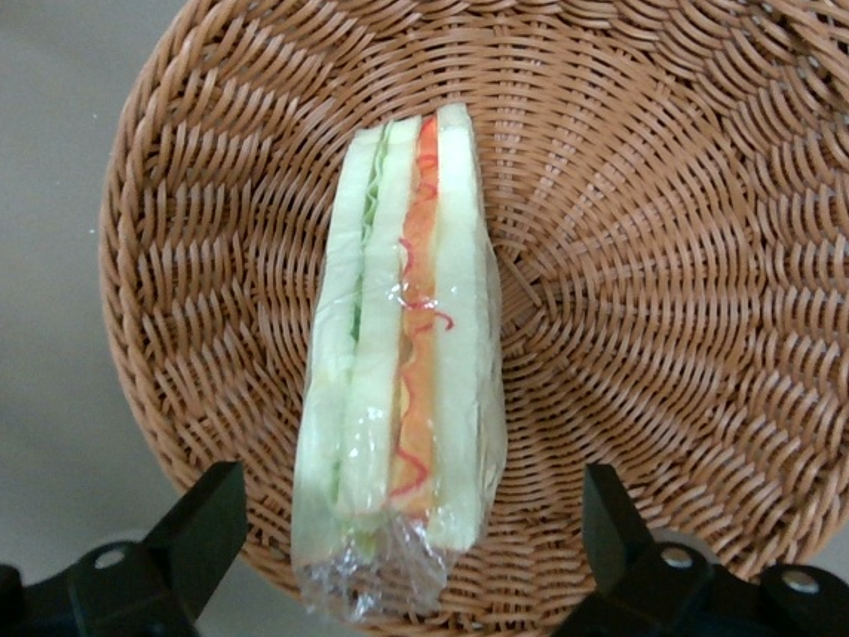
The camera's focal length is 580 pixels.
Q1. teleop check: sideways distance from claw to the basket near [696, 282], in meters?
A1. 0.107 m right

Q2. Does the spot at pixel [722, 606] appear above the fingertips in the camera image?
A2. no

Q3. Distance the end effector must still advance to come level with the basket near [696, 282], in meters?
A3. approximately 0.074 m

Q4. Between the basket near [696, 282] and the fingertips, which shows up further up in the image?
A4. the basket near [696, 282]

